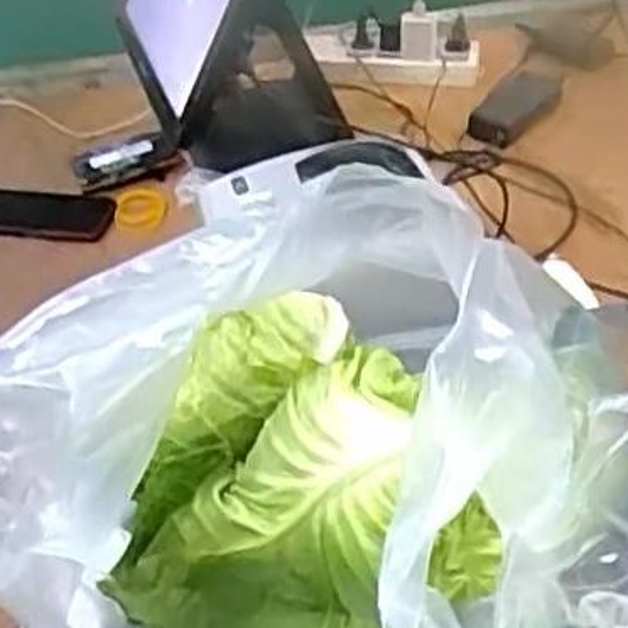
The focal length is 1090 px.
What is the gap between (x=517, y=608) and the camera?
53.9 cm

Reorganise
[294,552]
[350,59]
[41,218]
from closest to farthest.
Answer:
[294,552] < [41,218] < [350,59]

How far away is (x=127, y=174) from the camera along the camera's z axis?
1250mm

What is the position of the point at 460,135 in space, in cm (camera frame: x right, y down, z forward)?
(17.1, -20.9, 128.0)

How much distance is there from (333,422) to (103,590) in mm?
182

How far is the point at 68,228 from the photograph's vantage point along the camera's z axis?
3.921 ft

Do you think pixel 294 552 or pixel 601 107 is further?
pixel 601 107

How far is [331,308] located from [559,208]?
0.51 m

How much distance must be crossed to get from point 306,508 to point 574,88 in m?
0.82

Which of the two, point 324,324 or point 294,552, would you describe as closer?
point 294,552

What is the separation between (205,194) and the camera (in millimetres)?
1027

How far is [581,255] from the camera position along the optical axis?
1.12 m

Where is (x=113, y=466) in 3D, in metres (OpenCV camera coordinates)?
(-0.107, 0.082, 0.581)

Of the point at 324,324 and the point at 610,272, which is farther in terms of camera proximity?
the point at 610,272

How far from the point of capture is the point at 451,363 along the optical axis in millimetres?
526

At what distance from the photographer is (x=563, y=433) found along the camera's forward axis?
54.8 centimetres

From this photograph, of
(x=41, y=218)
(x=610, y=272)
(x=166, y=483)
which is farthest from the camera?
(x=41, y=218)

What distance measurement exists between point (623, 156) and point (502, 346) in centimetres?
72.5

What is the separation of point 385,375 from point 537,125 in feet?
2.25

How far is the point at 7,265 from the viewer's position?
1.22 metres

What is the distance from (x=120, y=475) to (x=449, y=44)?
0.91 meters

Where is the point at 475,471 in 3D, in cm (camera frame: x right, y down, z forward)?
(7.0, 6.9, 47.9)

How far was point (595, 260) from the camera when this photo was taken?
111.0 centimetres
